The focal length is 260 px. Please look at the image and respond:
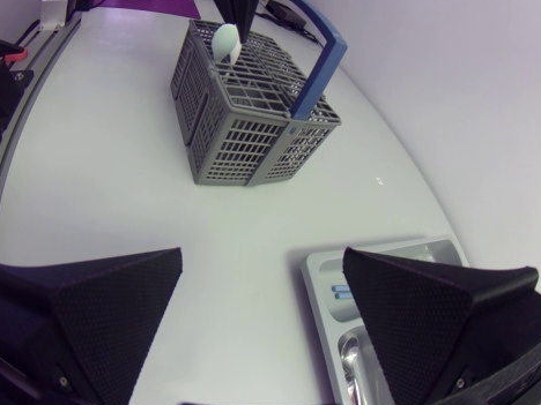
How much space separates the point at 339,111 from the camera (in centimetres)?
62.3

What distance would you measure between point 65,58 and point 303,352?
0.56 m

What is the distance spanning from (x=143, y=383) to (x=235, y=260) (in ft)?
0.51

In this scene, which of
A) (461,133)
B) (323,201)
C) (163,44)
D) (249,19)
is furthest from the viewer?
(461,133)

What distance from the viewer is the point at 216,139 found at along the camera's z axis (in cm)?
24.2

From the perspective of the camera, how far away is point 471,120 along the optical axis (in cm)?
53.0

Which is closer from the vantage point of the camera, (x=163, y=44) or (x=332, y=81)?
(x=163, y=44)

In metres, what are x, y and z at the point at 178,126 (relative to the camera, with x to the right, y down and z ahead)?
(-0.127, -0.104, 0.337)

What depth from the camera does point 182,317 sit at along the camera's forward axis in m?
0.21

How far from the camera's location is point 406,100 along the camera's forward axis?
700 mm

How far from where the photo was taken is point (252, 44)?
322 millimetres

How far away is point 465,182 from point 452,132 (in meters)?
0.14

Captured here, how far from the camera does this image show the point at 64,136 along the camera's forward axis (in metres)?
0.24

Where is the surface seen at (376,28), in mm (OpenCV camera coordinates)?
(388, -623, 740)

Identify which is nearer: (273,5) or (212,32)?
(212,32)

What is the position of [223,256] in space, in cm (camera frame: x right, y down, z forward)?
(-4.8, 5.6, 26.5)

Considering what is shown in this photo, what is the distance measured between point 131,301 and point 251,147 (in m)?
0.22

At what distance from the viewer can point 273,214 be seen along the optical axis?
32.9 cm

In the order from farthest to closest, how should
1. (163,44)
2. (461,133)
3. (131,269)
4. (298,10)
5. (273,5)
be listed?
(298,10) → (273,5) → (461,133) → (163,44) → (131,269)

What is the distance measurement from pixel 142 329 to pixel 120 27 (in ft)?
2.07

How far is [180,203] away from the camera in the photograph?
0.28m

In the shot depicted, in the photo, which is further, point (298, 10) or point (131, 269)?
point (298, 10)

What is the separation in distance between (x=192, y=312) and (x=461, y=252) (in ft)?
2.18
